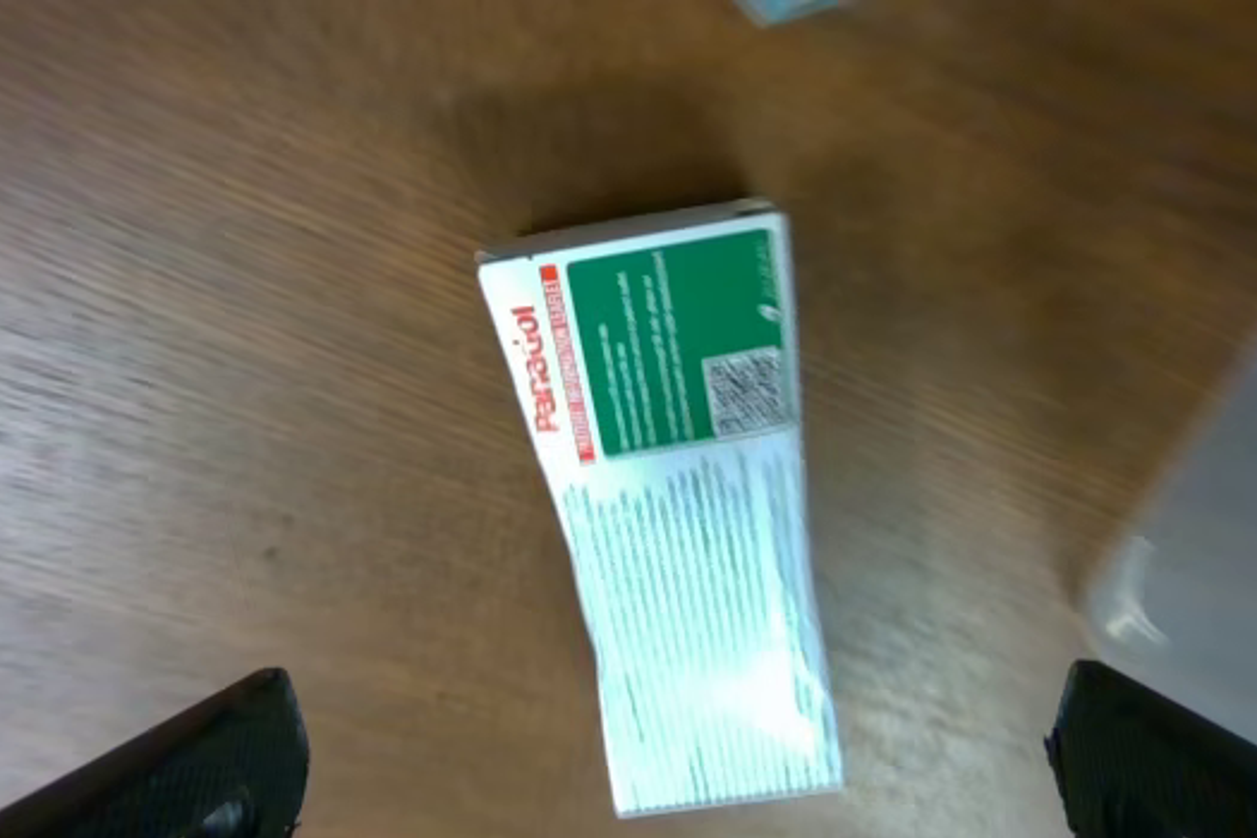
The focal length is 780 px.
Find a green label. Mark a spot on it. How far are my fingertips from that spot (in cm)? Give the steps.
Where the fingertips would meet: pixel (679, 709), depth ≈ 9.5 cm
Green label: pixel (676, 302), depth ≈ 12.9 cm
Ahead = object depth - fingertip depth = 12.9 - 9.5 = 3.4 cm
Right of the fingertips ≈ -0.1 cm
Down from the fingertips ≈ -5.5 cm
Total distance = √(ahead² + right² + down²) = √(3.4² + (-0.1)² + (-5.5)²) = 6.5 cm
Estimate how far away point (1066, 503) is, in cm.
17.8
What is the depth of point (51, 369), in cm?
15.8
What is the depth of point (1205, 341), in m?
0.165
